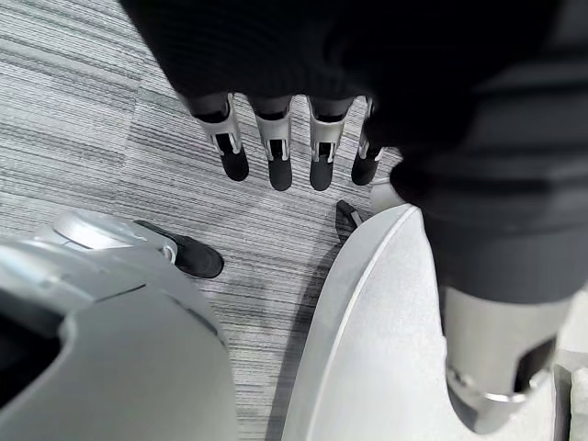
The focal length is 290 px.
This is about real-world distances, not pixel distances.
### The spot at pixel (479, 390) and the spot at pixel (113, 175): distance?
58.4 centimetres.

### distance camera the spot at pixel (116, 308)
12.4 centimetres.

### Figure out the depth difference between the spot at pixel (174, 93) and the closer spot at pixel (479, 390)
43.5 centimetres.

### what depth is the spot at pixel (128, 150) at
50.1 centimetres.

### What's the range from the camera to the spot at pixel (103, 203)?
50.4 centimetres.

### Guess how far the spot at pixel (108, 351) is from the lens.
10.5 centimetres.

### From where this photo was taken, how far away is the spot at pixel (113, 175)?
50.1 centimetres.

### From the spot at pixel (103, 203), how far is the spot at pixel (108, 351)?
49.4 centimetres.

